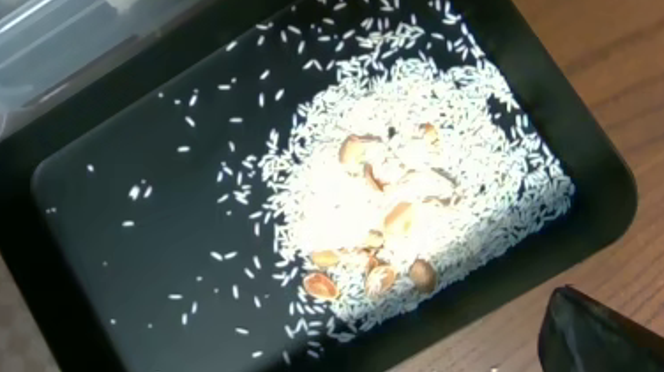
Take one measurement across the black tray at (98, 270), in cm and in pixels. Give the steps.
Real span ≈ 28.2 cm
Edges: (47, 339), (539, 44)
Span in pixels = sqrt((539 - 47)^2 + (339 - 44)^2) = 574 px
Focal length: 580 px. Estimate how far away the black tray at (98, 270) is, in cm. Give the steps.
Distance = focal length * real span / span in pixels = 580 * 28.2 / 574 = 28.5 cm
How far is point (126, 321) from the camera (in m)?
0.308
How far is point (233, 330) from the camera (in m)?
0.300
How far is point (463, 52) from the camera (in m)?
0.296
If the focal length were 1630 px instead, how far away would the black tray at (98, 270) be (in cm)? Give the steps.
Distance = focal length * real span / span in pixels = 1630 * 28.2 / 574 = 80.1 cm
